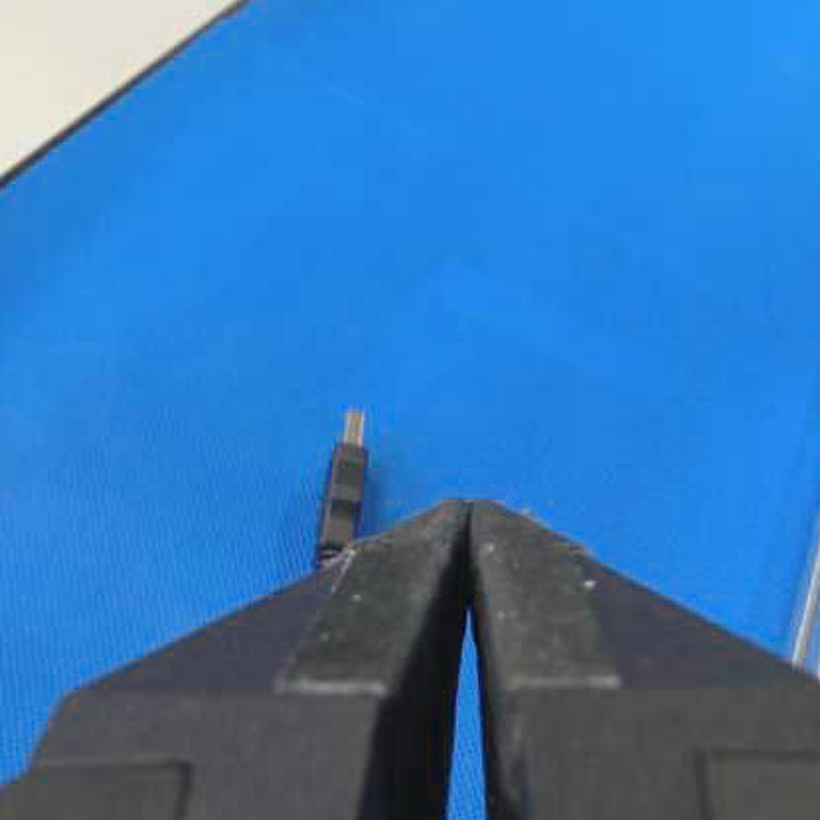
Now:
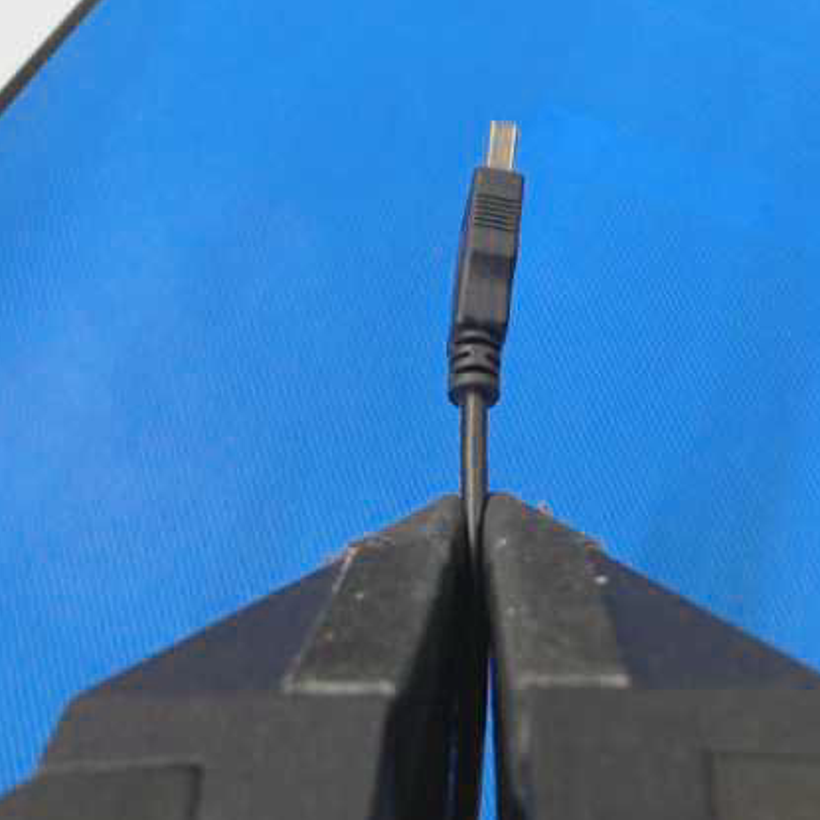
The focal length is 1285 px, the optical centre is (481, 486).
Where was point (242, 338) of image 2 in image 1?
[165, 407]
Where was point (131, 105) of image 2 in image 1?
[95, 213]
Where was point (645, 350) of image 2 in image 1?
[508, 460]
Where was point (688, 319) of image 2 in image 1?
[547, 440]
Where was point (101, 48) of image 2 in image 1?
[75, 166]
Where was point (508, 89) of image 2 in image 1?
[417, 245]
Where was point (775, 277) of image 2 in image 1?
[623, 417]
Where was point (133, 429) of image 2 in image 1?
[61, 467]
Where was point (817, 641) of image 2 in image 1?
hidden
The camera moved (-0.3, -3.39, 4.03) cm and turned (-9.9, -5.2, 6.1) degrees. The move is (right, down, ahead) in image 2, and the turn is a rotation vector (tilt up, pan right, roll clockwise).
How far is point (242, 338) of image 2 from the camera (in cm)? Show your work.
Match in image 1: (165, 407)
Lens distortion: small
Corrected for the turn = (165, 407) rotated by (9.9, 5.2, -6.1) degrees = (262, 212)
Shift in y = 212 − 338 = -126 px
Pixels from centre = 212 − 486 = -274 px
Depth = (focal length × move down − pixels from centre × move ahead) / shift = (1285 × (-3.39) − (-274) × 4.03) / (-126) = (-4356.15 − (-1104.22)) / (-126) = -3251.93 / (-126) = 25.8 cm
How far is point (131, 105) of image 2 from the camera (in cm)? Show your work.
Match in image 1: (95, 213)
Lens distortion: small
Corrected for the turn = (95, 213) rotated by (9.9, 5.2, -6.1) degrees = (164, 18)
Shift in y = 18 − 105 = -87 px
Pixels from centre = 18 − 486 = -468 px
Depth = (focal length × move down − pixels from centre × move ahead) / shift = (1285 × (-3.39) − (-468) × 4.03) / (-87) = (-4356.15 − (-1886.04)) / (-87) = -2470.11 / (-87) = 28.4 cm
